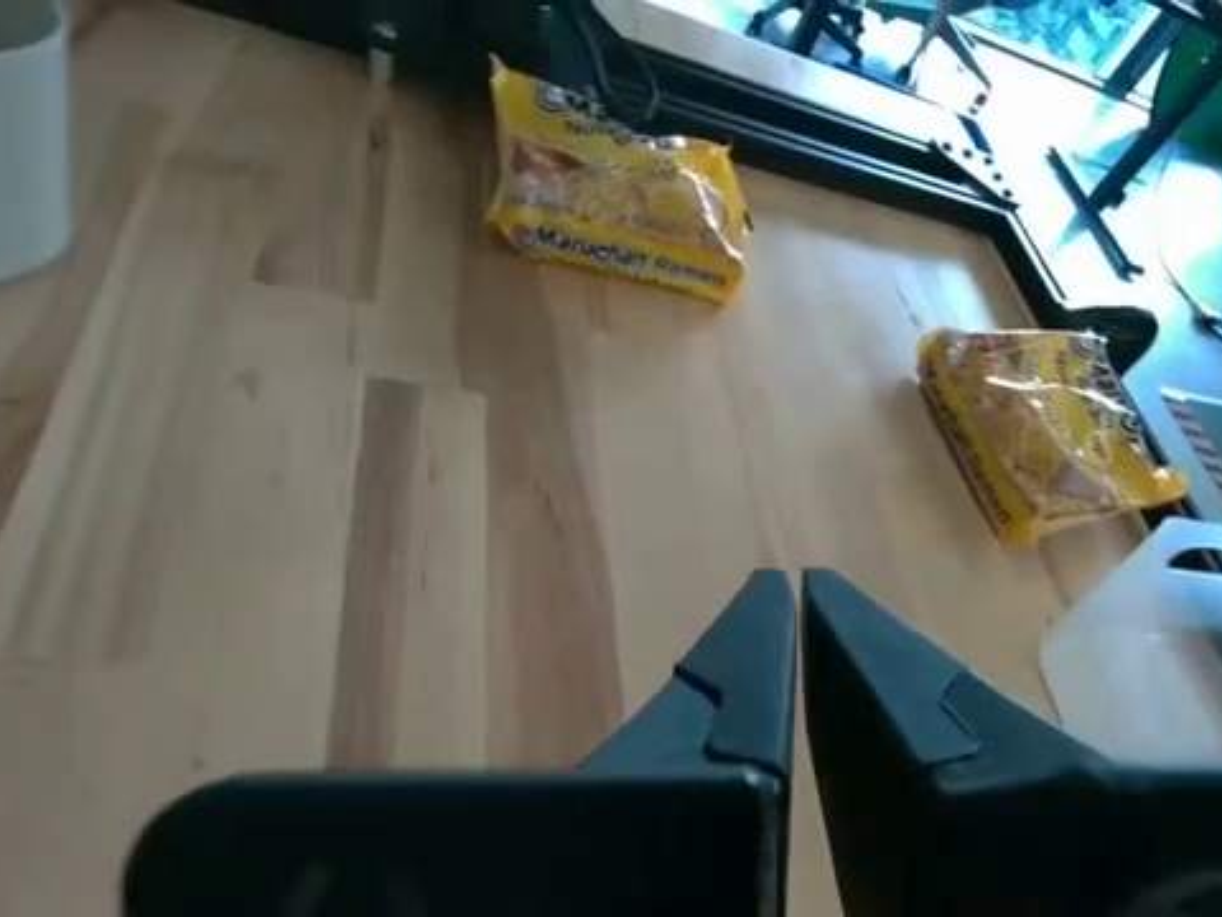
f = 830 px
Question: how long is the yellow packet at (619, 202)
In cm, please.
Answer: I make the yellow packet at (619, 202) about 12.2 centimetres.

